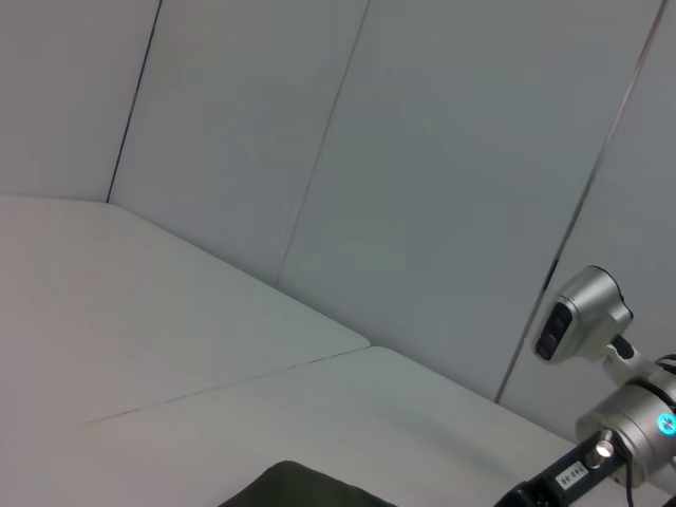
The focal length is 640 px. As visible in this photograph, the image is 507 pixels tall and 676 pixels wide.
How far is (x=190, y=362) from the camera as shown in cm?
64.3

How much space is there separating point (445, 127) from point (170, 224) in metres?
0.507

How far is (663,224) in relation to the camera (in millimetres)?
747

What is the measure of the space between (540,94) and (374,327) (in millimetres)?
383

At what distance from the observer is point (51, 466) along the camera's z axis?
422 millimetres

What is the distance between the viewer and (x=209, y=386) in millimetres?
606

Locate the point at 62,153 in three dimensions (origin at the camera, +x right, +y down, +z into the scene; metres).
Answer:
(-0.432, -0.167, 1.047)

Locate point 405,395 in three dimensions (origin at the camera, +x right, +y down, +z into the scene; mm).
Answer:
(87, 162, 755)

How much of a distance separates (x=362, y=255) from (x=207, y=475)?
0.512 meters

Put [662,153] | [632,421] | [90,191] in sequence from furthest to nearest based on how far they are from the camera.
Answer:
1. [90,191]
2. [662,153]
3. [632,421]

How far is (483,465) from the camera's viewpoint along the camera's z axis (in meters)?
0.646

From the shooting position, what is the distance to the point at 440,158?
2.874 feet

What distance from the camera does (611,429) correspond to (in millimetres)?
476

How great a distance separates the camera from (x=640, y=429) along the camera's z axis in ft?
1.546

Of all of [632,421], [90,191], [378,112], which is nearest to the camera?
[632,421]

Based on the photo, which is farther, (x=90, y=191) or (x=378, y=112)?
(x=90, y=191)

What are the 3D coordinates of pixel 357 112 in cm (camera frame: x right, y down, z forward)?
(3.9, -21.1, 93.8)

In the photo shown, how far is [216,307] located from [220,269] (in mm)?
184

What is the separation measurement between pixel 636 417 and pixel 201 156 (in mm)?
798

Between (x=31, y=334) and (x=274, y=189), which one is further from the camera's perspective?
(x=274, y=189)

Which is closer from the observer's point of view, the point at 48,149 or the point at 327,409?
the point at 327,409

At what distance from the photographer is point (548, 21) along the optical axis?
80.8 cm

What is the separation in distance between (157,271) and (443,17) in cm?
51.9
